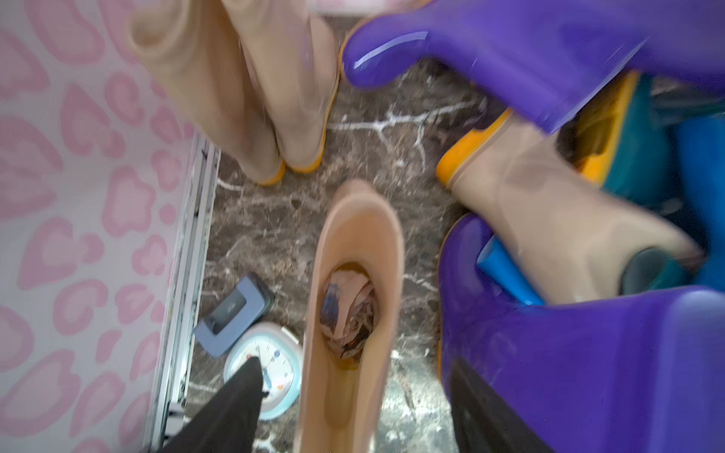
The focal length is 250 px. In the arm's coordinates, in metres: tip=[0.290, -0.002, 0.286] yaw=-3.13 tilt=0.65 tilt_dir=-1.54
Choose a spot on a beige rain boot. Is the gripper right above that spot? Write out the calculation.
Beige rain boot: pixel (288, 38)
Where the gripper would land: (356, 300)
Offset right in the image ~ -0.051 m
Offset up in the image ~ 0.198 m
Image right, in the arm's axes = (cos(yaw), sin(yaw)) = (cos(-3.13), sin(-3.13)) = (-1.000, -0.012)
Image up, in the arm's axes = (-sin(yaw), cos(yaw)) = (0.012, -1.000)
Move = offset right * image right + offset up * image up = -0.051 * (-1.000, -0.012) + 0.198 * (0.012, -1.000) = (0.053, -0.197) m
Goal = tip + move = (0.290, -0.002) + (0.053, -0.197) = (0.343, -0.199) m
Length of the move = sqrt(0.053**2 + (-0.197)**2) = 0.204 m
Lined up (within 0.02 m)? 0.204 >= 0.02, so no
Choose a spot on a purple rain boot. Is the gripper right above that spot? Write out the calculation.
Purple rain boot: pixel (542, 52)
Where the gripper would land: (356, 300)
Offset right in the image ~ 0.235 m
Offset up in the image ~ 0.292 m
Image right, in the arm's axes = (cos(yaw), sin(yaw)) = (cos(-3.13), sin(-3.13)) = (-1.000, -0.012)
Image up, in the arm's axes = (-sin(yaw), cos(yaw)) = (0.012, -1.000)
Move = offset right * image right + offset up * image up = 0.235 * (-1.000, -0.012) + 0.292 * (0.012, -1.000) = (-0.231, -0.295) m
Goal = tip + move = (0.290, -0.002) + (-0.231, -0.295) = (0.059, -0.297) m
Length of the move = sqrt((-0.231)**2 + (-0.295)**2) = 0.375 m
Lined up (within 0.02 m)? 0.375 >= 0.02, so no
